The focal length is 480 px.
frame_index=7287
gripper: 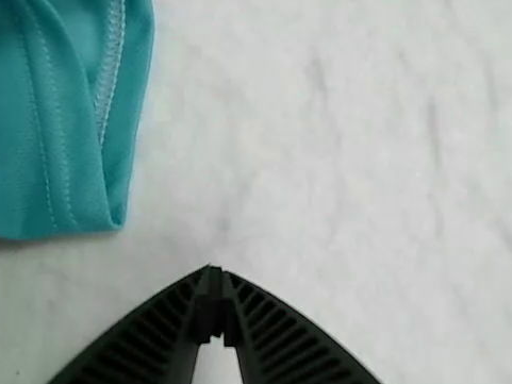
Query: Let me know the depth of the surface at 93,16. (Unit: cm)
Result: 15.1 centimeters.
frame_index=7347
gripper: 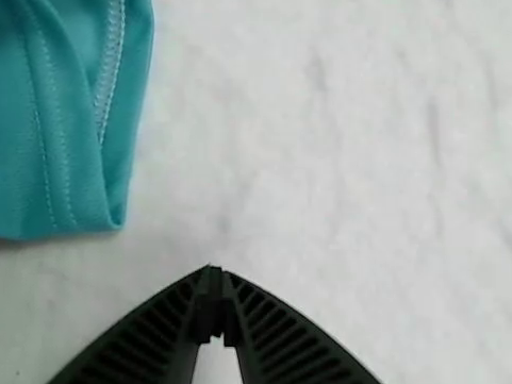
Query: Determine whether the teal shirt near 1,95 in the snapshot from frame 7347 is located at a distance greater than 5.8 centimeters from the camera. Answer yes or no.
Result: Yes.
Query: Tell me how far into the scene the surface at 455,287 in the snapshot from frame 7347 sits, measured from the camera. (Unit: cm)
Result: 14.0 centimeters.
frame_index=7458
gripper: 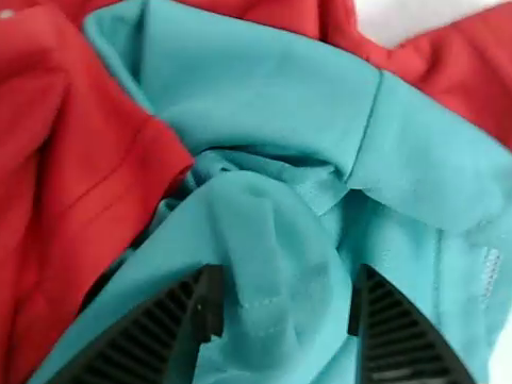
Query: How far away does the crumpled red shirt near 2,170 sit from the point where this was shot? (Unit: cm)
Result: 13.9 centimeters.
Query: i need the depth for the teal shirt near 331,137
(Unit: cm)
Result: 13.5 centimeters.
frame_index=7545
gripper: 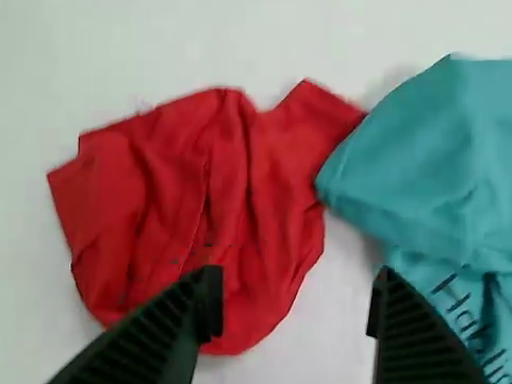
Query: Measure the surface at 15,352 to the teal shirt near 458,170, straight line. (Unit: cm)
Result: 36.4 centimeters.
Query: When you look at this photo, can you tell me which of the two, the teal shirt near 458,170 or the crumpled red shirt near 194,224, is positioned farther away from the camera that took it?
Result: The crumpled red shirt.
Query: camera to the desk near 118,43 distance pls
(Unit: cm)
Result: 41.3 centimeters.
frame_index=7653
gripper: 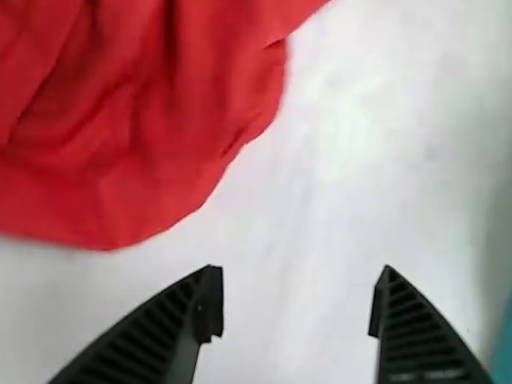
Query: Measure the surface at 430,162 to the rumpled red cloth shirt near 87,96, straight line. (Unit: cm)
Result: 14.7 centimeters.
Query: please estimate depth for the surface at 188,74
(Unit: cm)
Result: 18.8 centimeters.
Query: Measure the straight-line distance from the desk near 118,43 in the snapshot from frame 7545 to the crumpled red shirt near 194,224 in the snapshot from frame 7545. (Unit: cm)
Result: 18.5 centimeters.
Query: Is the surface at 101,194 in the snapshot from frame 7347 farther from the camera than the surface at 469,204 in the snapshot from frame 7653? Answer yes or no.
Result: No.
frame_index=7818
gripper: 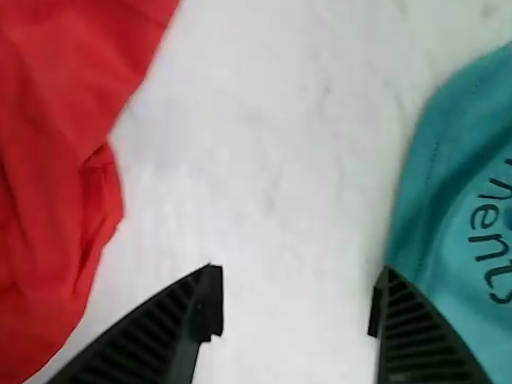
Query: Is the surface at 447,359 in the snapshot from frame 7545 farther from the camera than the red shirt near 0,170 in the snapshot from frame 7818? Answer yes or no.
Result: No.
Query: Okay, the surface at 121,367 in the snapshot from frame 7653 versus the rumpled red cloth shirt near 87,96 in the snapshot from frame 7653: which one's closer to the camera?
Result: The surface at 121,367 in the snapshot from frame 7653.
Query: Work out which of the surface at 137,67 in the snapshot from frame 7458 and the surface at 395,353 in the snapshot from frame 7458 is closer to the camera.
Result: The surface at 395,353 in the snapshot from frame 7458.
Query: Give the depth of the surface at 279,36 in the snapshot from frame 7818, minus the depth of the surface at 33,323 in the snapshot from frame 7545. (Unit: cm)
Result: -18.3 centimeters.
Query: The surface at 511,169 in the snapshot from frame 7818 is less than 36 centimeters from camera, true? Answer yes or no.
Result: Yes.
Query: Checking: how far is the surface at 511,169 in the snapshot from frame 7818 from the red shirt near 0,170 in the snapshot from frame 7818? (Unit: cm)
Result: 22.2 centimeters.
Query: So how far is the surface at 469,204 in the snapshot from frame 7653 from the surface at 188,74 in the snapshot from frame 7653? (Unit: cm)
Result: 13.0 centimeters.
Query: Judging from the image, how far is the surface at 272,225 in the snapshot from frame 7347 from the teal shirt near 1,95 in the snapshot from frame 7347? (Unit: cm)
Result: 8.7 centimeters.
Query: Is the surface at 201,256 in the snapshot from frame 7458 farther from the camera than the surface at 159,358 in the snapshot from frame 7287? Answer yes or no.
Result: Yes.
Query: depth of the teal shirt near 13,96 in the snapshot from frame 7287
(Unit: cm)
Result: 14.0 centimeters.
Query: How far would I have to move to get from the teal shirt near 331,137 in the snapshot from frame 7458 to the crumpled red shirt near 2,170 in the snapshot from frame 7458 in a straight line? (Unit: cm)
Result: 9.5 centimeters.
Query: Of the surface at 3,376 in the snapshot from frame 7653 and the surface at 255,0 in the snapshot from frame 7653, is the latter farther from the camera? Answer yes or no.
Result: No.
